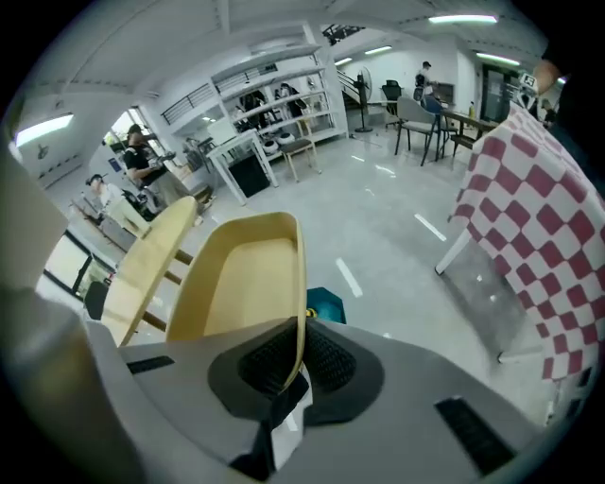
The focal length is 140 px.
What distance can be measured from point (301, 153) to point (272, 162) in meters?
0.585

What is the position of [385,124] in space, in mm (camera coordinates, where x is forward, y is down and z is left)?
(2606, -3048, -2071)

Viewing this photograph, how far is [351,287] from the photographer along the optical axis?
31.16 inches

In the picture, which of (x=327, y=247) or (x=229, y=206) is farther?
(x=229, y=206)

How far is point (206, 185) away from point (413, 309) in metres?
3.584

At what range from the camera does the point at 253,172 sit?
5.436 ft

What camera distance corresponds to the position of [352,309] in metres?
0.719

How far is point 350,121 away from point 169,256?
15.710ft

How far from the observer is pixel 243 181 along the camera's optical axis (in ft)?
5.554

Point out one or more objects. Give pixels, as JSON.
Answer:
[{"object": "teal bin", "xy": [327, 305]}]

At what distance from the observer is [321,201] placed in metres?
1.334

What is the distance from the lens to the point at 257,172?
1.677 m

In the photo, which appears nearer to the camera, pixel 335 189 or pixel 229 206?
pixel 335 189

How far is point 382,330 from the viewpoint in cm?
60.8

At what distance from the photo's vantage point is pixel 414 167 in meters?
1.278

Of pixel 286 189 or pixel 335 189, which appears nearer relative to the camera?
pixel 335 189

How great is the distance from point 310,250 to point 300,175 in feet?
4.158

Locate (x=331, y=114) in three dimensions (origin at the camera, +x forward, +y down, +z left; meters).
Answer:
(2.393, -2.833, -0.625)
